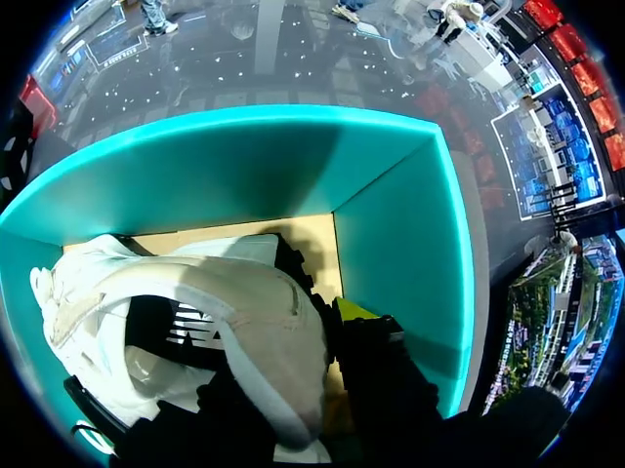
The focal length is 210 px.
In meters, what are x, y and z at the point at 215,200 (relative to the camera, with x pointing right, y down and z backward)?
(-0.056, -0.013, -0.104)

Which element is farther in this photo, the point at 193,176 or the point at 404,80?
the point at 404,80

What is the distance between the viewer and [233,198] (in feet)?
0.353

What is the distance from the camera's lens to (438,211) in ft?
0.238

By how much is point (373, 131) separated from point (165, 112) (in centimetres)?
25.0

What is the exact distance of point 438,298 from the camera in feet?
0.243

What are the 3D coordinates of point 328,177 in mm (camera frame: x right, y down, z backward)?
(6, -24, -103)

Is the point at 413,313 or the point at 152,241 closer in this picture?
the point at 413,313

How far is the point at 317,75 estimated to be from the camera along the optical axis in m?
0.228

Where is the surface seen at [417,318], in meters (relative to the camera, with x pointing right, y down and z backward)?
(0.050, 0.047, -0.087)

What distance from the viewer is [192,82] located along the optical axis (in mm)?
183

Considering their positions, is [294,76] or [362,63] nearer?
[294,76]

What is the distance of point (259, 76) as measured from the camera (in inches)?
8.13

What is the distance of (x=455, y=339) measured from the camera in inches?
2.43

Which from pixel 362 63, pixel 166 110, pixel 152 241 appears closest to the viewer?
pixel 152 241

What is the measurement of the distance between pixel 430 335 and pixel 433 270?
0.109 ft

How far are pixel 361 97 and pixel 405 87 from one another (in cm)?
11.1

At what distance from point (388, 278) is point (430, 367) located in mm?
58

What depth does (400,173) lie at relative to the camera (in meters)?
0.092

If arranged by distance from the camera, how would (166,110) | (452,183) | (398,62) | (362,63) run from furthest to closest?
(398,62) → (362,63) → (166,110) → (452,183)

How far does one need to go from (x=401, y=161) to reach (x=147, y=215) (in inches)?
5.94

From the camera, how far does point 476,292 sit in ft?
0.818

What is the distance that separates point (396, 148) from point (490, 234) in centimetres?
34.9
